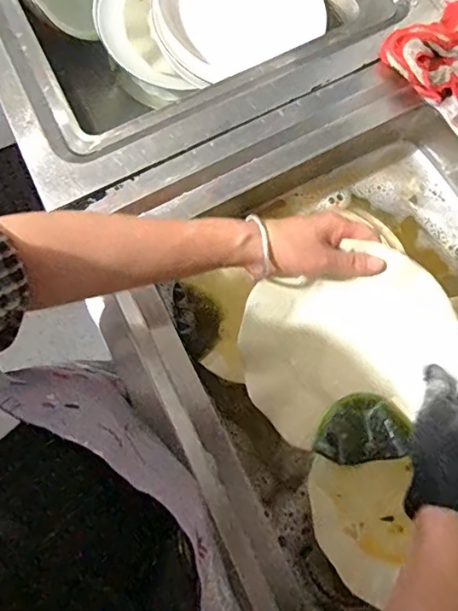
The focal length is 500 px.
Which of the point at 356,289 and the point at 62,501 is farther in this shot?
the point at 356,289

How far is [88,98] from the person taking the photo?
0.730 metres

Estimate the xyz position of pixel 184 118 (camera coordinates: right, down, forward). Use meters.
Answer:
(-0.054, -0.229, 0.586)

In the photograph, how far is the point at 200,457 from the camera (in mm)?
530

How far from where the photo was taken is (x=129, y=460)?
12.63 inches

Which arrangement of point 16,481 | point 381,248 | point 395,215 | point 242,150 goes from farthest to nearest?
point 395,215, point 242,150, point 381,248, point 16,481

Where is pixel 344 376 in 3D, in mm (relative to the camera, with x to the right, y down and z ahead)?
(117, 69, 517)

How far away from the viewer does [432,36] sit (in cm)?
57.4

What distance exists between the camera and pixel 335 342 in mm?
515

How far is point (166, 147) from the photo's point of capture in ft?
1.897

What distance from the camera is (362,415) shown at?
511 mm

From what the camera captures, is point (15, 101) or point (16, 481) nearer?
point (16, 481)

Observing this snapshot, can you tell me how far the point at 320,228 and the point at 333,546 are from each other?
1.163ft

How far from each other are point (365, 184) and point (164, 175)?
0.284m

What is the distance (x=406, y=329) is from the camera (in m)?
0.487

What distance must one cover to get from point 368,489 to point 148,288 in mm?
343

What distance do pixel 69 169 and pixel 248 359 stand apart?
30.1 centimetres

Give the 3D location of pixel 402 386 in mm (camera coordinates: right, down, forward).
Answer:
(168, 76, 494)

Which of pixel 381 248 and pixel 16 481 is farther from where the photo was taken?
pixel 381 248

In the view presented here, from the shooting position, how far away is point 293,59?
1.974 ft

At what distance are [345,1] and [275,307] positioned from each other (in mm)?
464

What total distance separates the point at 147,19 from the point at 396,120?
1.344ft

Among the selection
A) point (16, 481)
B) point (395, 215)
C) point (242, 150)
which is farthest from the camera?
point (395, 215)
